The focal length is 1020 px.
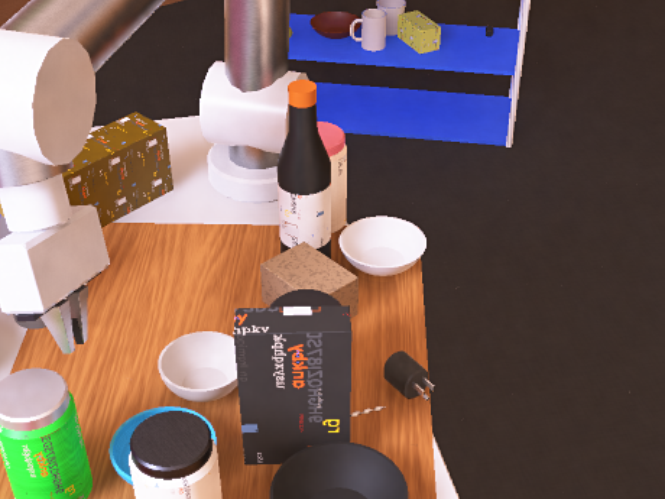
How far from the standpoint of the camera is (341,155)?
120.6cm

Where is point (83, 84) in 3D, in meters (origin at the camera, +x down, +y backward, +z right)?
(-0.139, -0.872, -0.211)

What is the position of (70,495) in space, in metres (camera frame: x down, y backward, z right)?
(0.219, -0.897, -0.235)

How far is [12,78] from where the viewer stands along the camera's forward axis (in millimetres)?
804

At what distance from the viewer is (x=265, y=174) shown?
1312 millimetres

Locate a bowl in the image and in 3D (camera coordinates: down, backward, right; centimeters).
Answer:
(382,245), at (-0.5, -123.7, 6.1)

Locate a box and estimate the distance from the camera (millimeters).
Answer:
(292, 379), 895 millimeters

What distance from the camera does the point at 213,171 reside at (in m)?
1.326

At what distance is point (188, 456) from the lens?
2.603 feet

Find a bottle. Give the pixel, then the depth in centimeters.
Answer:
[304,175], 111.1 centimeters

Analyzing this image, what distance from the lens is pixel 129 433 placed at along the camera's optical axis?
0.964 m

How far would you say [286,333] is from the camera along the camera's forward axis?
0.863 meters

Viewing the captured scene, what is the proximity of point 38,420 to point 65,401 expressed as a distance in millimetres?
30

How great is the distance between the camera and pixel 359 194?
2.866 metres

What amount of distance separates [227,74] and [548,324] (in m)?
1.367
